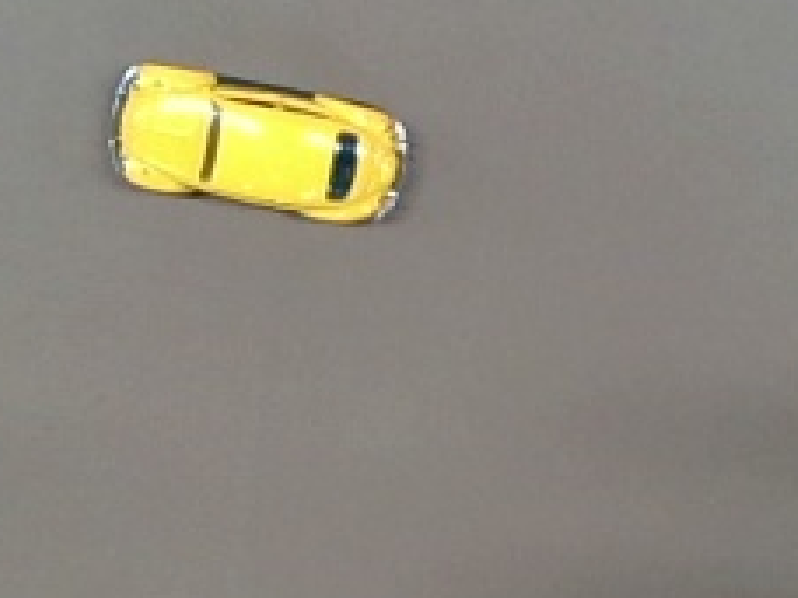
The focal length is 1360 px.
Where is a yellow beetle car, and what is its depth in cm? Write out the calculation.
Location: (190, 134)
Endpoints: (114, 119), (403, 171)
Size in pixels = sqrt((403 - 114)^2 + (171 - 119)^2) = 294 px
True size ≈ 10.9 cm
Distance = focal length * true size / size in pixels = 1360 * 10.9 / 294 = 50.4 cm
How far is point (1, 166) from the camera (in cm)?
53.2
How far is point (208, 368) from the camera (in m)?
0.55
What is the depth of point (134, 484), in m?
0.56
